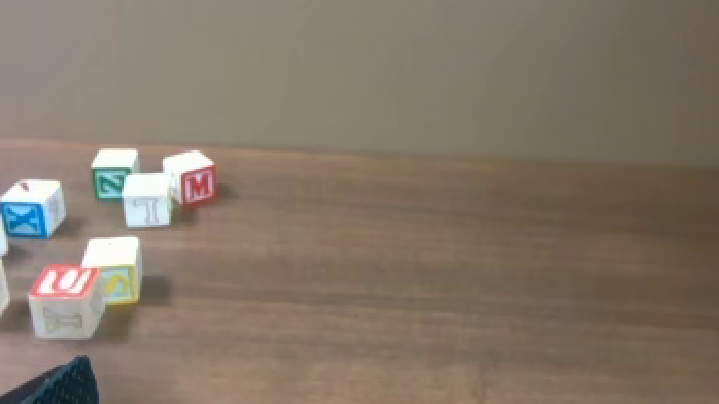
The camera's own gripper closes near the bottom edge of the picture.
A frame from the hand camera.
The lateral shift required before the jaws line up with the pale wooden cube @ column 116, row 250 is 18.8 cm left.
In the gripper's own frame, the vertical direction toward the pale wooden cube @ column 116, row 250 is down.
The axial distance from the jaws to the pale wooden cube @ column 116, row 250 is 27.7 cm.
